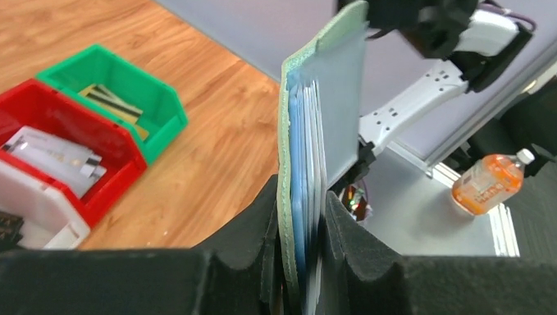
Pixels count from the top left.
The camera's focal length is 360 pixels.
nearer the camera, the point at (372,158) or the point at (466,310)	The point at (466,310).
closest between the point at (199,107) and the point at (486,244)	The point at (199,107).
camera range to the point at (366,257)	0.076 metres.
